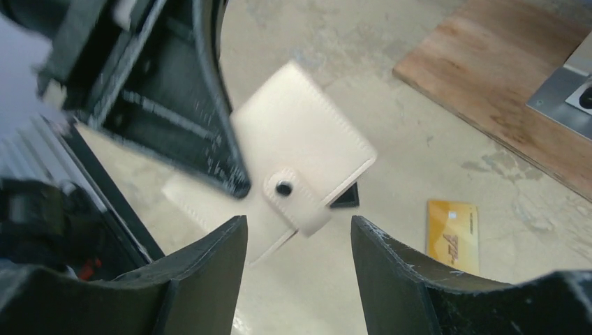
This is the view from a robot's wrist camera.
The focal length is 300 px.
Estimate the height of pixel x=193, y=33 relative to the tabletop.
294 mm
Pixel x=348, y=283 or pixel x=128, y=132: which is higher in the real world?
Pixel x=128, y=132
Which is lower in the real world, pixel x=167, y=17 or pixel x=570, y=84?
Pixel x=570, y=84
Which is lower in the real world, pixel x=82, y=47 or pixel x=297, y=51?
Pixel x=297, y=51
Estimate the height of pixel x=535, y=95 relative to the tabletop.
16 mm
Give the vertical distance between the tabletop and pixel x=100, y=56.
304 mm
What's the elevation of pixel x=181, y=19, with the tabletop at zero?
299 mm
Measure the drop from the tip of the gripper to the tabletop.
248 mm
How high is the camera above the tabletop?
392 mm
